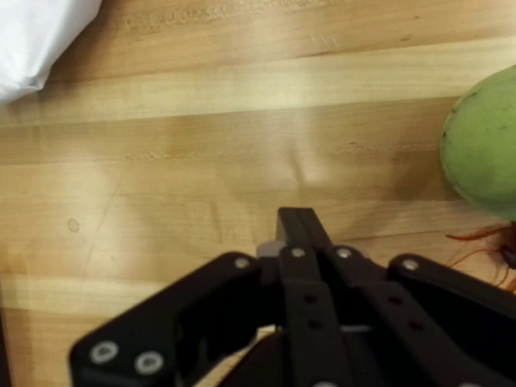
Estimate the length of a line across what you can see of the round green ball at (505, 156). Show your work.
Actual span ≈ 5.9 cm
Edge pixels: (505, 69), (505, 219)
Apparent span = 219 - 69 = 150 px
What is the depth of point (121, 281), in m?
0.264
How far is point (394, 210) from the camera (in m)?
0.211
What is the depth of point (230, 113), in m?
0.229
